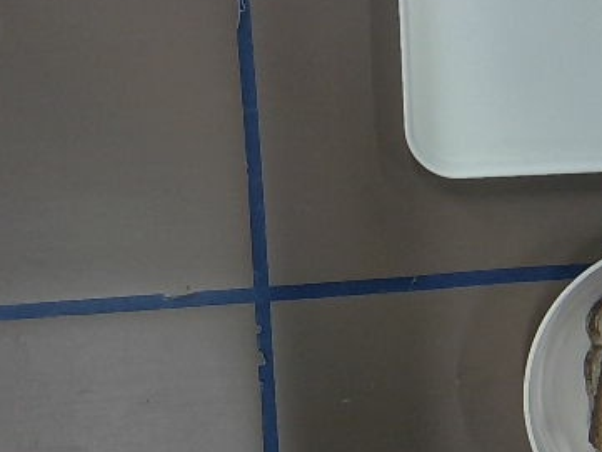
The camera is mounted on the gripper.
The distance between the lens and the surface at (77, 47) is 50.2 cm.
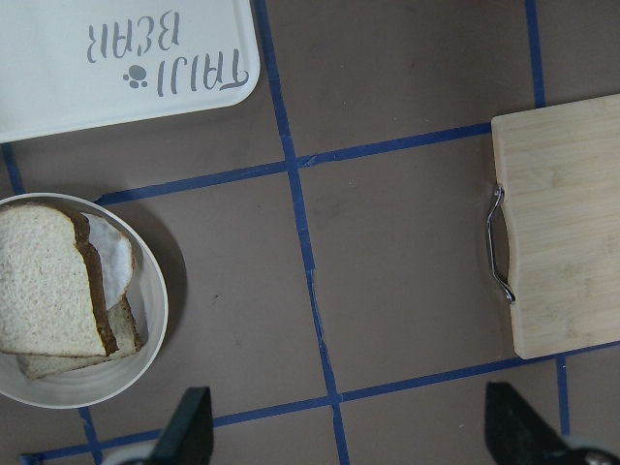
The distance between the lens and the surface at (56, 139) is 39.9 cm.
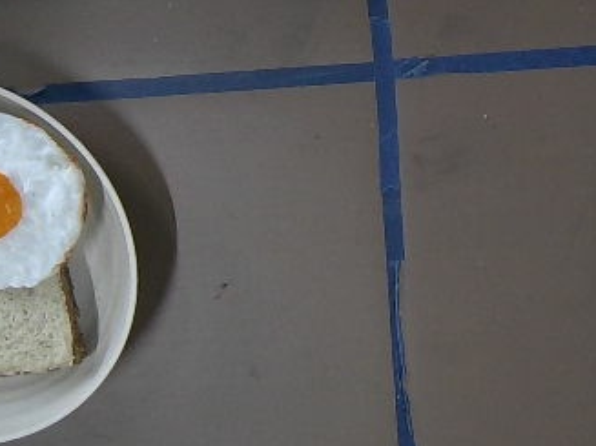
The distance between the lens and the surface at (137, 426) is 49.7 cm.
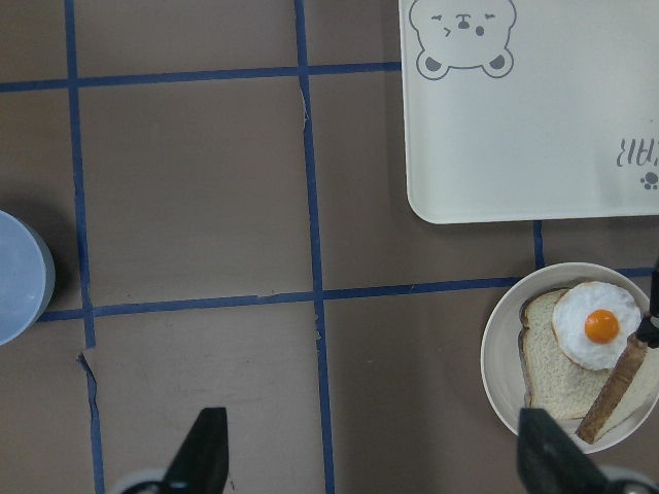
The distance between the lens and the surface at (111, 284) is 49.9 cm.
